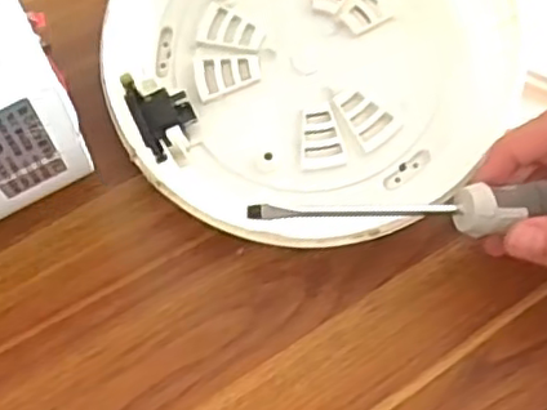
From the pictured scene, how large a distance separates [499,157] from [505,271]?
0.234 ft

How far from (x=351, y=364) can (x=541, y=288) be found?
0.344 feet

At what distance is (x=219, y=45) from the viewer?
0.421m

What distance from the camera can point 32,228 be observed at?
394mm

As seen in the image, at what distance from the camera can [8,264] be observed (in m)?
0.384

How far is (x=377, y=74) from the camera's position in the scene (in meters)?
0.413

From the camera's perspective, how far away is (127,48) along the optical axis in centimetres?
40.7

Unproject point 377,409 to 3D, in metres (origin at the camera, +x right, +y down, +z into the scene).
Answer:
(0.048, 0.097, 0.369)

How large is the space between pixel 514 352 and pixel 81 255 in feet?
0.717

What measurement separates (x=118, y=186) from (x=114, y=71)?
59 millimetres

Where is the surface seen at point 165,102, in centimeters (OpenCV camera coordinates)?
(-5.6, -5.2, 40.0)

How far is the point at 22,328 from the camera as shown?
1.216 ft

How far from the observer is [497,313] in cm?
39.4

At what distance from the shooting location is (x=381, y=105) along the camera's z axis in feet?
1.340

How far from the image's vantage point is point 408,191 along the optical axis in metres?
0.408

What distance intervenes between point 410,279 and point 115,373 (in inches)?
6.06

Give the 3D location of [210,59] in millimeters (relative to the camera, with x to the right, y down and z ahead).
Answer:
(-34, -77, 419)
